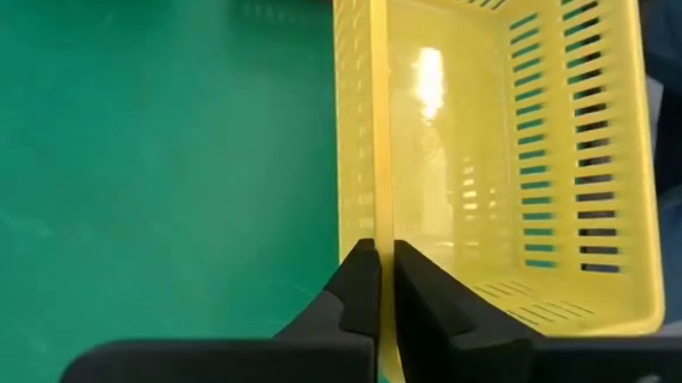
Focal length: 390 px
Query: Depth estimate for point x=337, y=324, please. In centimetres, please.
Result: About 6.2 centimetres
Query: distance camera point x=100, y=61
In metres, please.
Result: About 0.219 metres
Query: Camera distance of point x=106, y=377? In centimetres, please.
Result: About 3.6 centimetres
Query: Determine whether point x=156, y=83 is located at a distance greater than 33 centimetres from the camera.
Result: No
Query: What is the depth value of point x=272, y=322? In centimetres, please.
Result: About 21.3 centimetres
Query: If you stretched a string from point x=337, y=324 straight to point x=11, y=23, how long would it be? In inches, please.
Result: About 10.3 inches
